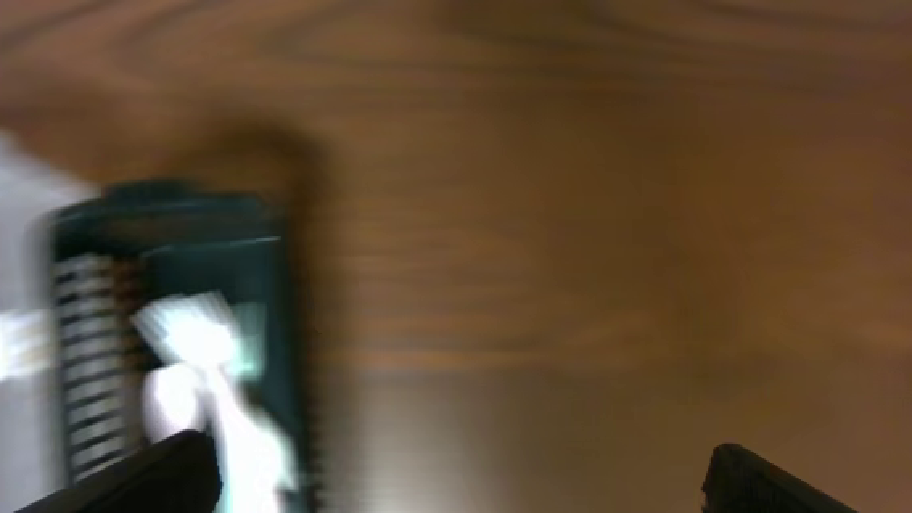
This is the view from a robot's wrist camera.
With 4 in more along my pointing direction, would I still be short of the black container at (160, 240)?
yes

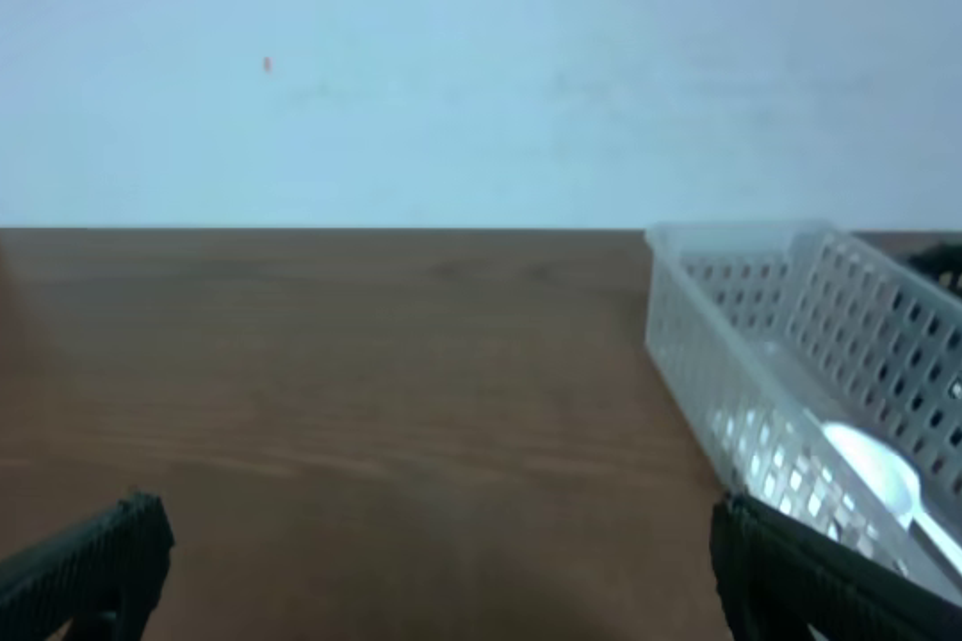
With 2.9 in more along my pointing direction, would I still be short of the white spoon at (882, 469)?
yes

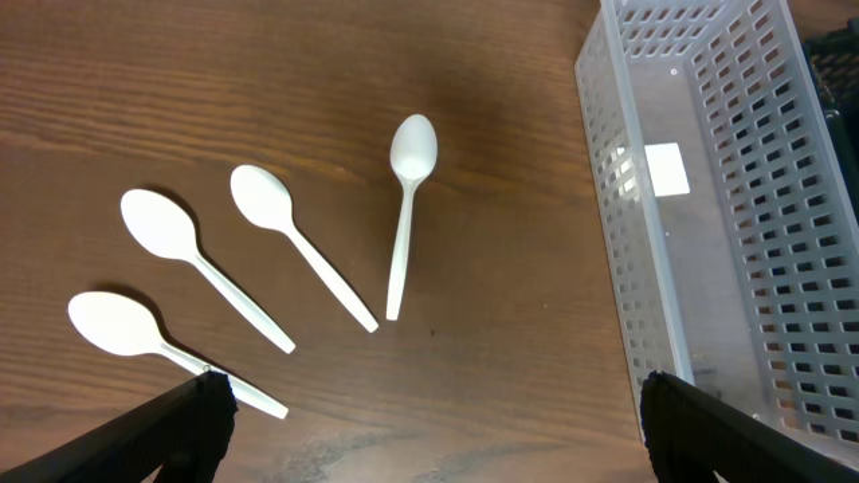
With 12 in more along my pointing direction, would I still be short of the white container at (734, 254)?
no

